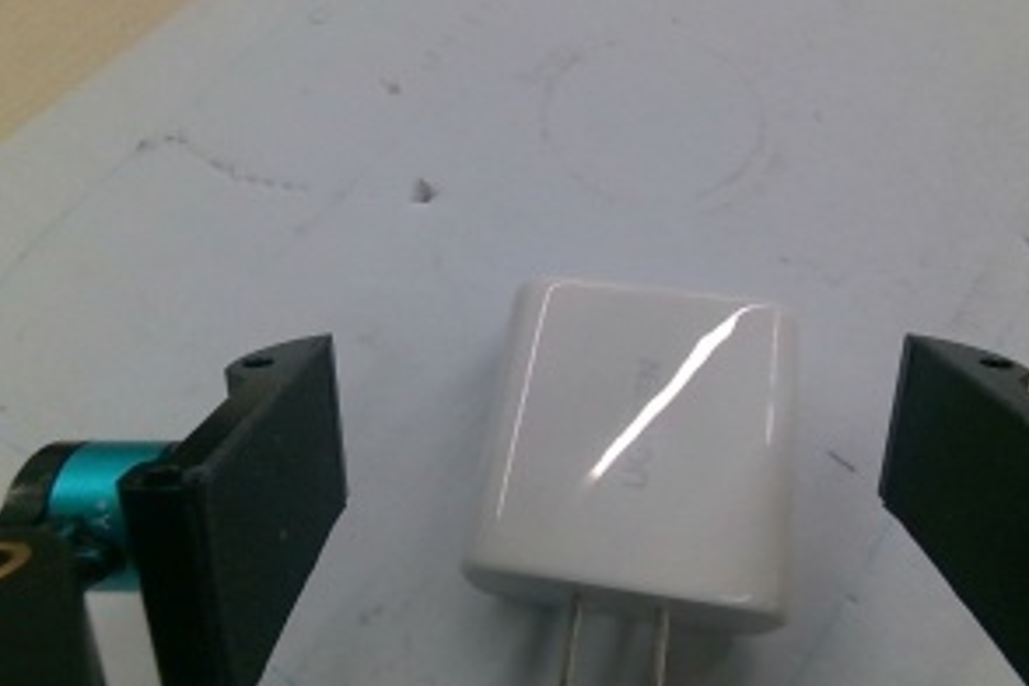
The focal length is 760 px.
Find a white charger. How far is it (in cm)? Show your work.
Pixel: (638, 456)
Edges: (485, 484), (787, 519)
Span in the image = √((787 − 485)² + (519 − 484)²) = 304 px
Real span ≈ 4.4 cm
Depth = focal length × real span / span in the image = 760 × 4.4 / 304 = 11.0 cm
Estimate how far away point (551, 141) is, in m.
0.171
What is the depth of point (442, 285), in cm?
15.6
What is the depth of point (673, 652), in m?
0.123
